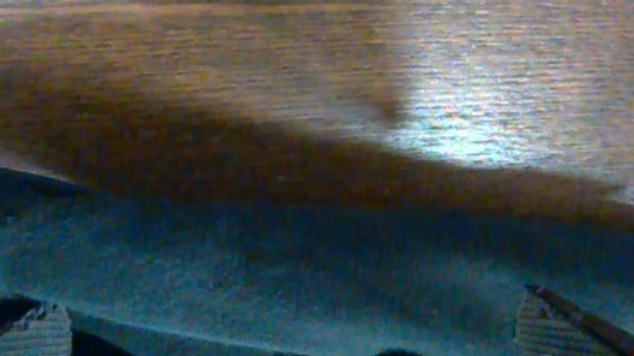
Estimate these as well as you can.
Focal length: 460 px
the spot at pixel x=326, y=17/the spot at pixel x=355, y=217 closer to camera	The spot at pixel x=326, y=17.
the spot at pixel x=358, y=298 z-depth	0.114 m.
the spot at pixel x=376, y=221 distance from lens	0.115 m.
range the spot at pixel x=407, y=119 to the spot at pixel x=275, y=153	0.032 m.
